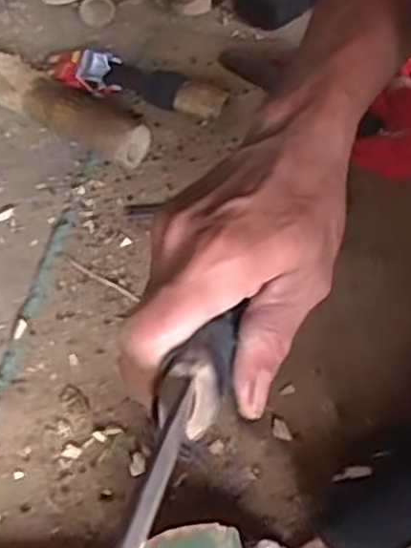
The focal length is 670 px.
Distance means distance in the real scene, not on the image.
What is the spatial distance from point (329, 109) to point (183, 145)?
0.478 meters

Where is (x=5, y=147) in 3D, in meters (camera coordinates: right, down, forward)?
(-0.252, -0.159, 0.823)

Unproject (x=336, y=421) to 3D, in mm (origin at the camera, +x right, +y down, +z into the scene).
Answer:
(107, 117, 595)

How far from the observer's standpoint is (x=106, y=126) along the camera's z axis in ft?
2.498

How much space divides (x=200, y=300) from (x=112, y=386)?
14.25 inches

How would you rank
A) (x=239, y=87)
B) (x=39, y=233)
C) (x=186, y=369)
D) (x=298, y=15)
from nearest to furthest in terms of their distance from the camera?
1. (x=186, y=369)
2. (x=39, y=233)
3. (x=239, y=87)
4. (x=298, y=15)

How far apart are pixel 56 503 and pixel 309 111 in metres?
0.387

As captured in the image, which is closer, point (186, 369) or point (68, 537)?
point (186, 369)

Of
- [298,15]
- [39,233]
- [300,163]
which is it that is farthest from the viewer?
[298,15]

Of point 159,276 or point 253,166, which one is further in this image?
point 253,166

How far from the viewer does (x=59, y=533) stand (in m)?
0.557

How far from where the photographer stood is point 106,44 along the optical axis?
942 mm

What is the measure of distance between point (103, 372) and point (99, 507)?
114 mm

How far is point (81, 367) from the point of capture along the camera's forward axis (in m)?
0.641

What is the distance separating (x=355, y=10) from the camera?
1.241 feet

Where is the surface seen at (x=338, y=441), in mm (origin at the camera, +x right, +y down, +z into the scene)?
(106, 131, 587)

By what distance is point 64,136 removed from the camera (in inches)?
31.50

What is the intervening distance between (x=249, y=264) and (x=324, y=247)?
44mm

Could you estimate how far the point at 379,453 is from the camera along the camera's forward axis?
0.535 metres

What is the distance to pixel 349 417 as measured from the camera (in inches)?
23.56

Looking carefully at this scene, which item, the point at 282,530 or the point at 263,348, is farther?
the point at 282,530

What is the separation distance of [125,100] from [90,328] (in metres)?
0.334

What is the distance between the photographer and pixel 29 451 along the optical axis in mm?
597
